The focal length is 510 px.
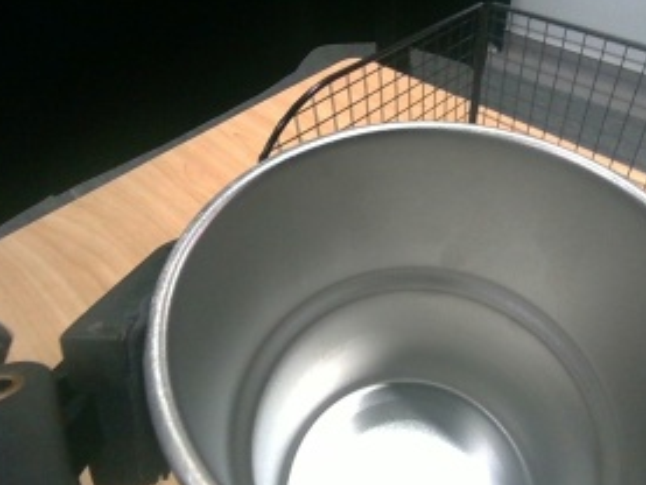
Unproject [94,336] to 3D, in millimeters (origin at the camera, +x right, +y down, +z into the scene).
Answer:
(-28, 12, 66)

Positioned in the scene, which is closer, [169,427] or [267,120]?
[169,427]

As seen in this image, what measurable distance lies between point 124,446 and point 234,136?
1.600ft

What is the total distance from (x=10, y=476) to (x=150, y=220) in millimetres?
425

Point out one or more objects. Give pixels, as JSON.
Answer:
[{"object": "steel cup", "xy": [451, 334]}]

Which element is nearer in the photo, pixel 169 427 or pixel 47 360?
pixel 169 427

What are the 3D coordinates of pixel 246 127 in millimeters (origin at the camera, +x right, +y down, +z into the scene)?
(-79, -122, 544)

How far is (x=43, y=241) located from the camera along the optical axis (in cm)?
45.7

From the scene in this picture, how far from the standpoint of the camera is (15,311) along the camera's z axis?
406mm

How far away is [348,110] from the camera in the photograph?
1.789 ft

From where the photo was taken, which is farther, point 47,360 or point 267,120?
point 267,120

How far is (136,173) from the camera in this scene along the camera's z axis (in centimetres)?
50.9

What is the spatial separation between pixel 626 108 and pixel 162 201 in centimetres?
157.5

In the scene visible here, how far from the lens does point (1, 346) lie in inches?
10.48

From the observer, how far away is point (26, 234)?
466 millimetres

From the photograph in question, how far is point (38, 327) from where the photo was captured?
0.39 meters

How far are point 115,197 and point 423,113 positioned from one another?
312 millimetres

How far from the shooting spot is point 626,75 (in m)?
1.57
